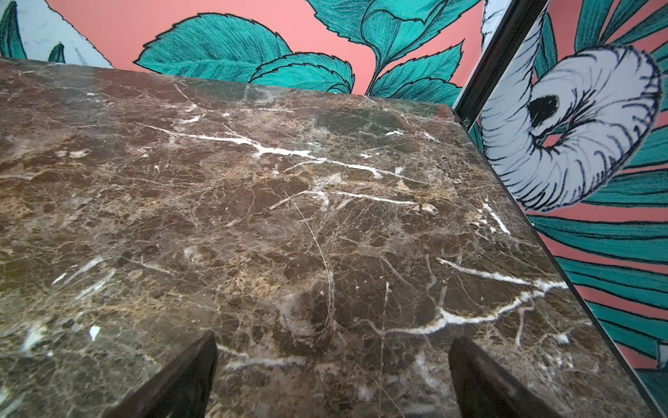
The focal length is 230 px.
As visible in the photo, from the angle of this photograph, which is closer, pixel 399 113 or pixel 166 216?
pixel 166 216

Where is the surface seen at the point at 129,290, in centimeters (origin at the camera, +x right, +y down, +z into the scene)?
(-13.5, 4.8, 15.6)

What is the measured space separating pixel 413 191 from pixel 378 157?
5.7 cm

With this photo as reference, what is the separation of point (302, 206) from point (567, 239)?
302 mm

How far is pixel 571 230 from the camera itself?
0.867 ft

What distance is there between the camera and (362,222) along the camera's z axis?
0.701 feet

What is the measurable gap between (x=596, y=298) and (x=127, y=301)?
0.414 m

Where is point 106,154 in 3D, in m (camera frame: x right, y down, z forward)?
(-0.216, -0.054, 0.225)

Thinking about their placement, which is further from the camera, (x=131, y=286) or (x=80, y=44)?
(x=80, y=44)

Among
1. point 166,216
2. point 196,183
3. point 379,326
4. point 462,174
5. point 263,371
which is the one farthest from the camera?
point 462,174

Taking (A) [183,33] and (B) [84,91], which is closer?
(B) [84,91]

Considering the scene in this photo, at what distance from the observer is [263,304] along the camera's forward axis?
0.161 metres

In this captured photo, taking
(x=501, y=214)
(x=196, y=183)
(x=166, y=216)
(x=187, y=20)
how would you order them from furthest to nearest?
(x=187, y=20), (x=501, y=214), (x=196, y=183), (x=166, y=216)

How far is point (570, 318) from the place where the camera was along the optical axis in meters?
0.183

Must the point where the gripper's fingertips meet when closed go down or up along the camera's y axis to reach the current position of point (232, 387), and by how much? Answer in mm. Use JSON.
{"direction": "down", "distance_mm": 42}

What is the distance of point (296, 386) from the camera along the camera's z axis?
137 millimetres

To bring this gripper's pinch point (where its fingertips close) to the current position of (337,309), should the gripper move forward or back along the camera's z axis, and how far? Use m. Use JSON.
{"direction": "forward", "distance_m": 0.071}

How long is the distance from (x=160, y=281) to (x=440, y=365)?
196 mm

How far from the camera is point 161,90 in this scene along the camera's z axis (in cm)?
30.0

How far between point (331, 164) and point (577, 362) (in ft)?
0.806

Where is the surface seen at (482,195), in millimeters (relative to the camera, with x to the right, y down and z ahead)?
(166, -19, 257)

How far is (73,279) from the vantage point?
15.6 cm

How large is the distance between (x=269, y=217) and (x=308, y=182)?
0.179 ft

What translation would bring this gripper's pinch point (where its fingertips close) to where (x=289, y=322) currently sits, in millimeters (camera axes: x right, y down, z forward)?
(-27, 18, 62)

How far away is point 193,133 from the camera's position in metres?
0.257

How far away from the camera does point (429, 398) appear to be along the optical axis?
141 millimetres

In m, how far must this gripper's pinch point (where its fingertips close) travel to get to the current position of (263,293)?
0.085
